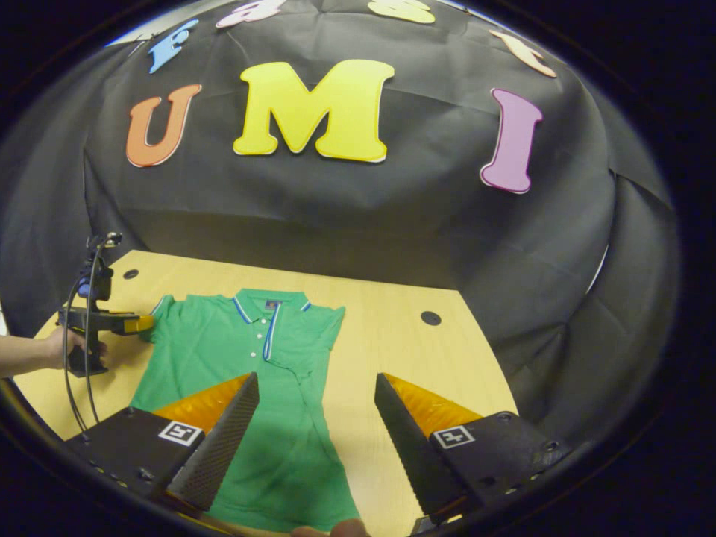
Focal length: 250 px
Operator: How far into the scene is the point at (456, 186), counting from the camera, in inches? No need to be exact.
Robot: 18 inches
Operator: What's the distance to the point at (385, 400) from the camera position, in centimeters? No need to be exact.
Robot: 12 centimeters
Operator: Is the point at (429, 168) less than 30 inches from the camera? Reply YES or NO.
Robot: YES
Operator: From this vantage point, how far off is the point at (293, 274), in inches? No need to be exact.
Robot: 25 inches
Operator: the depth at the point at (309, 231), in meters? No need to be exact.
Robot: 0.55 meters
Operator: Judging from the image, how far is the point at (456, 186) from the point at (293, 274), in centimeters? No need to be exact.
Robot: 48 centimeters
